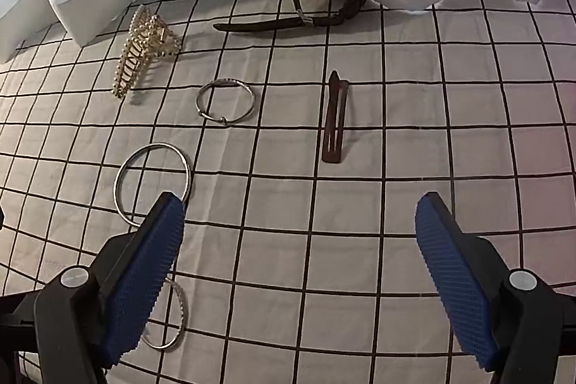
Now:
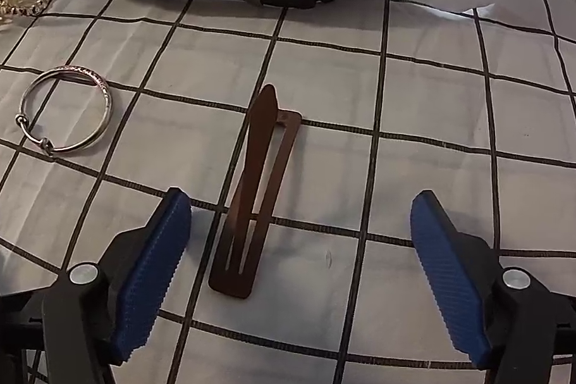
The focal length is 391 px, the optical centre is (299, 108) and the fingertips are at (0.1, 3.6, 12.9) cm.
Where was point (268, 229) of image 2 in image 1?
[343, 133]
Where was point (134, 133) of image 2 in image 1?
[269, 104]
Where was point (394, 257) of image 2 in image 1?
[400, 134]
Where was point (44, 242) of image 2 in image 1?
[237, 164]
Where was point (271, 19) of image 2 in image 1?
[322, 34]
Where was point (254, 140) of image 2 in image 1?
[332, 96]
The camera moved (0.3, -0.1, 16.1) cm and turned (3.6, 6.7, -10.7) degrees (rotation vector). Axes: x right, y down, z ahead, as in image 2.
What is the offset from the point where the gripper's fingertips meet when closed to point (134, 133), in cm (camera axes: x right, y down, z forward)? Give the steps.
In image 1: (269, 104)
Lens distortion: too large to triangulate
Depth ≈ 13.7 cm
Right of the camera ≈ -6.2 cm
Down from the camera ≈ 0.9 cm
Offset = (right, down, depth) − fingertips = (-6.2, 0.9, 13.7) − (0.1, 3.6, 12.9) = (-6.3, -2.7, 0.8) cm
Would the fingertips close on that exact spot? no
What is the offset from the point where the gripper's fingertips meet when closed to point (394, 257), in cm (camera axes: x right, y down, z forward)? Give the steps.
In image 1: (400, 134)
Lens distortion: too large to triangulate
Depth ≈ 11.3 cm
Right of the camera ≈ 3.0 cm
Down from the camera ≈ 4.6 cm
Offset = (right, down, depth) − fingertips = (3.0, 4.6, 11.3) − (0.1, 3.6, 12.9) = (2.9, 1.0, -1.6) cm
Would the fingertips close on that exact spot? maybe
